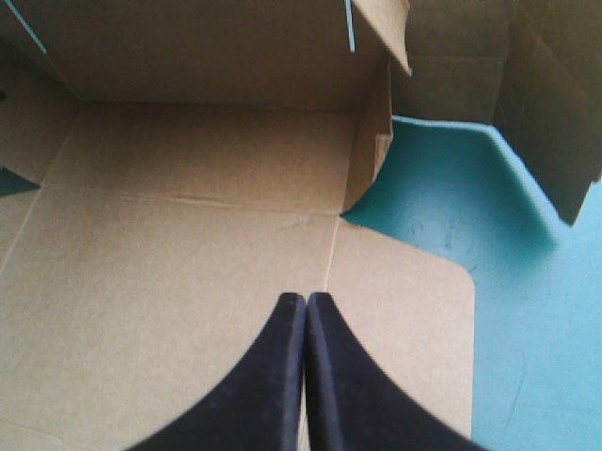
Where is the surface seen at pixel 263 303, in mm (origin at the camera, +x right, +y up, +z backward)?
(-22, -62, -287)

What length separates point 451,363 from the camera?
256 mm

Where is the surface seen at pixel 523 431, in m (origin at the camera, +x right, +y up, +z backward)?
(0.113, -0.116, -0.238)

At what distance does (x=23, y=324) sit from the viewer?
307 millimetres

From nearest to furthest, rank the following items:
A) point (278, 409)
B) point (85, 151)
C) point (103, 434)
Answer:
point (278, 409) → point (103, 434) → point (85, 151)

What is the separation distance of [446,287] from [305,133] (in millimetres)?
146

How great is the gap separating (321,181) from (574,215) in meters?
0.15

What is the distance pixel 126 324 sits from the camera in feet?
0.97

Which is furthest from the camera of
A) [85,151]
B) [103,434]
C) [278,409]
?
[85,151]

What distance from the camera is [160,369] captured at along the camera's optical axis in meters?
0.28

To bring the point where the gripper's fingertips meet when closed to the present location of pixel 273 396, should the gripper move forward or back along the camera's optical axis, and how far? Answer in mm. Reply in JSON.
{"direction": "back", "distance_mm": 49}

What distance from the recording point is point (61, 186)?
35.6cm

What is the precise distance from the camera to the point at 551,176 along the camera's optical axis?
0.919ft

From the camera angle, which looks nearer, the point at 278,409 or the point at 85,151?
the point at 278,409

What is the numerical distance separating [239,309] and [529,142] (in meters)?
0.21

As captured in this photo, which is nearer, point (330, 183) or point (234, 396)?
point (234, 396)

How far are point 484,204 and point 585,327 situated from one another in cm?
8.7

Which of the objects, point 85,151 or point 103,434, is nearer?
point 103,434

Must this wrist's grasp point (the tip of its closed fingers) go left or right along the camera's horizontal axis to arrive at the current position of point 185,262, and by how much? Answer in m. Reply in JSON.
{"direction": "left", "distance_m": 0.077}

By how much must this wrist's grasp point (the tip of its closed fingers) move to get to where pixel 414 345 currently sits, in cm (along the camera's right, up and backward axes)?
(6.3, -4.8, -14.1)

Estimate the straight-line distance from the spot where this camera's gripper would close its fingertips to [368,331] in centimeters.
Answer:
15.9

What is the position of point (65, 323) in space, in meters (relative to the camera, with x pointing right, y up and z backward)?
(-0.151, -0.078, -0.303)

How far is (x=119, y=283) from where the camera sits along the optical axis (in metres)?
0.31

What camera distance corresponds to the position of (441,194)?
305 millimetres

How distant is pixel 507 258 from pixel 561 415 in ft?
0.28

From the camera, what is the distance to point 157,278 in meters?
0.31

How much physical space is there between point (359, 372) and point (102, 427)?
24.5cm
